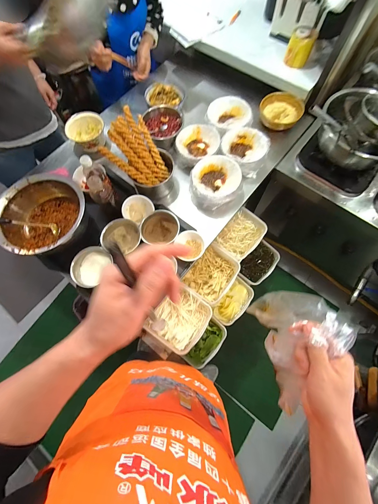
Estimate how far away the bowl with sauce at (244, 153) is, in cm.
86.4
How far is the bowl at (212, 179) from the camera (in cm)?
84.1
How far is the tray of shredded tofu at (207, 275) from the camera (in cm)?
83.6
